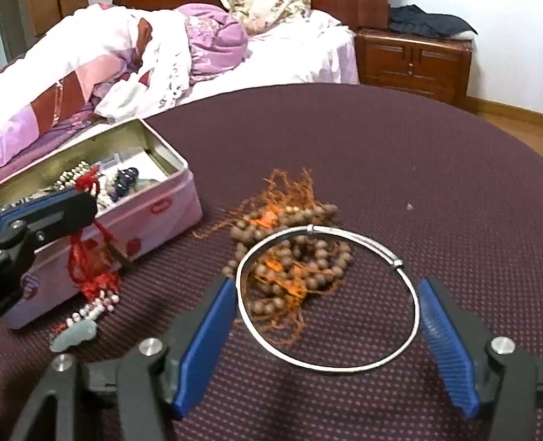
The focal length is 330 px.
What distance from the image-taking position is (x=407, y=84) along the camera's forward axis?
132.0cm

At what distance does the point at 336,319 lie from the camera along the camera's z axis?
0.186 meters

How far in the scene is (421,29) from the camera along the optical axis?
1.201 meters

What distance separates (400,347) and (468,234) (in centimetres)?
10.8

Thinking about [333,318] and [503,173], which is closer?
[333,318]

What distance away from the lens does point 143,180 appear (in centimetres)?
28.6

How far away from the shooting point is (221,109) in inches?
16.50

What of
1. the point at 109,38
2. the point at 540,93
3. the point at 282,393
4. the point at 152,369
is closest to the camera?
the point at 152,369

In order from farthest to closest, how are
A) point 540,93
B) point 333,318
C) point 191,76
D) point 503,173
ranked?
point 540,93 → point 191,76 → point 503,173 → point 333,318

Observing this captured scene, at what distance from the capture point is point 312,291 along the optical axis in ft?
0.615

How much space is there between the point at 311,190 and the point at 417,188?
0.299 feet

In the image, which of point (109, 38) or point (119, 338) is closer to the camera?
point (119, 338)

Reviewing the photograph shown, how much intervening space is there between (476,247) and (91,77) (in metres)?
0.967

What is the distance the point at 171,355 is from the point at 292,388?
10.1 centimetres

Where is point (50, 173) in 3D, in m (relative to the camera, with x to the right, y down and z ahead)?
(-0.244, -0.044, 0.296)

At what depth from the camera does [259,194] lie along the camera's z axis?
281mm

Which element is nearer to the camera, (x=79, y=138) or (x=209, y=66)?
(x=79, y=138)

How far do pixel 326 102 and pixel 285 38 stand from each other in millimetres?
1072

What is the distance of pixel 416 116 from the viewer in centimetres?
34.3

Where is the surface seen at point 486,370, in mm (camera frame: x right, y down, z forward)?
(48, 37, 58)

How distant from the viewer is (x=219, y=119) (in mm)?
398

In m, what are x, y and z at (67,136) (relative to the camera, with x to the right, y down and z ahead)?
(-0.608, -0.227, 0.806)

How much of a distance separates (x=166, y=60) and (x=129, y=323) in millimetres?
876
